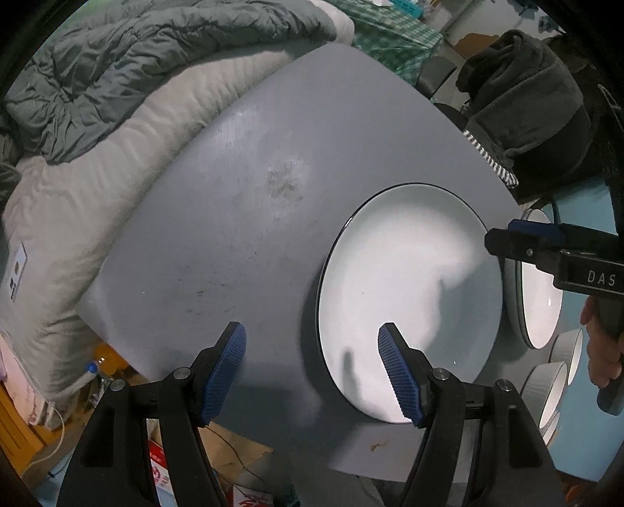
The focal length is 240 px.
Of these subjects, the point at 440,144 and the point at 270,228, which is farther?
the point at 440,144

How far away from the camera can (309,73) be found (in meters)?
0.166

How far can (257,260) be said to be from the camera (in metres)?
0.148

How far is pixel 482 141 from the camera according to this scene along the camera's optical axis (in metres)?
0.506

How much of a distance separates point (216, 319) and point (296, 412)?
0.283 ft

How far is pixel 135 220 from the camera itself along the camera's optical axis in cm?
12.8

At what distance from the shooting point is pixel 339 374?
0.128 meters

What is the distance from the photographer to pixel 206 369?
76 millimetres

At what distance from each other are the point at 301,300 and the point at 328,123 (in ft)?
0.447

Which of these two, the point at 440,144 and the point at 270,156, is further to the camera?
the point at 440,144

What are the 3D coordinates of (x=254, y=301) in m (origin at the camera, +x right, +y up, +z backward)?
(-0.035, -0.024, -0.145)

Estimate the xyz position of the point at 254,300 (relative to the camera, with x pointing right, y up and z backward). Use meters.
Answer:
(-0.035, -0.023, -0.145)

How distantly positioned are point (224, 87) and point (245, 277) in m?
0.512

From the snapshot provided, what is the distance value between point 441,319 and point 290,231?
0.442 ft

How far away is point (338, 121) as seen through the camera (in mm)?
169

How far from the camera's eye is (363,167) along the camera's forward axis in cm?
17.0

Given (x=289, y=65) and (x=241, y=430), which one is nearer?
(x=241, y=430)

